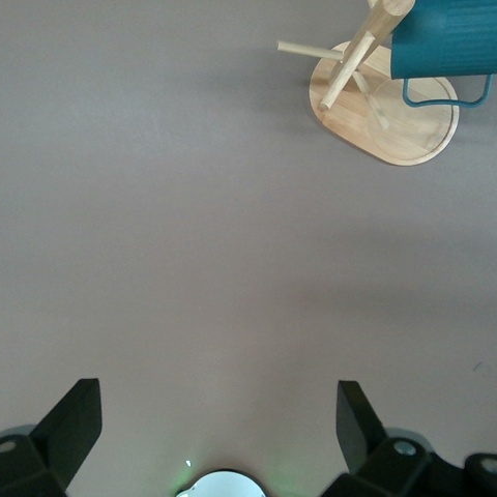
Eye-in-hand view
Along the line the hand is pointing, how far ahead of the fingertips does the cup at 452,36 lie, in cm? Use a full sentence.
The gripper's remaining advance to be level with the cup at 452,36 is 19.6 centimetres.

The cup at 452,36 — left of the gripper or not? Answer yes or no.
No

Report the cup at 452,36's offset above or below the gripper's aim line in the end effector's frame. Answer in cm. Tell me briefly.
The gripper should go 23.0 centimetres up.

